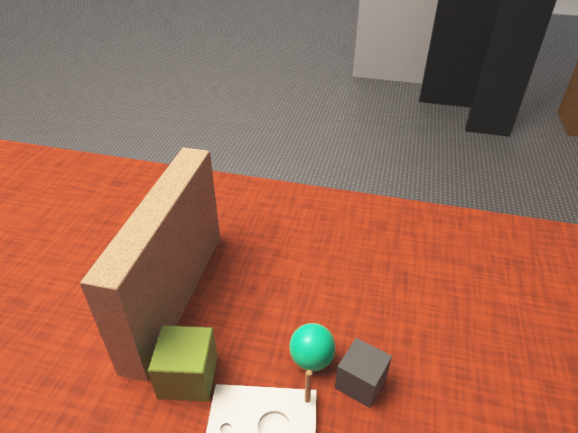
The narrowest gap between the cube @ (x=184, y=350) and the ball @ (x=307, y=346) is 0.072 metres.
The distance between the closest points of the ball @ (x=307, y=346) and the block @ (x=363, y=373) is 0.012 metres.
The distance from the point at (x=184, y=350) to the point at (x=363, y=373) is 0.161 metres.
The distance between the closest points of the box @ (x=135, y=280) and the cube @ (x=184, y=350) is 0.007 metres.
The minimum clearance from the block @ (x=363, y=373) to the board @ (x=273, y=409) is 0.019 metres.
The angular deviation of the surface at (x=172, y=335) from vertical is 90 degrees.
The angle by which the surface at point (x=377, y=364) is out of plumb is 90 degrees.
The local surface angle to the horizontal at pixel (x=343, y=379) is 90 degrees.
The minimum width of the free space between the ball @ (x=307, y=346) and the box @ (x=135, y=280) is 0.126 metres.
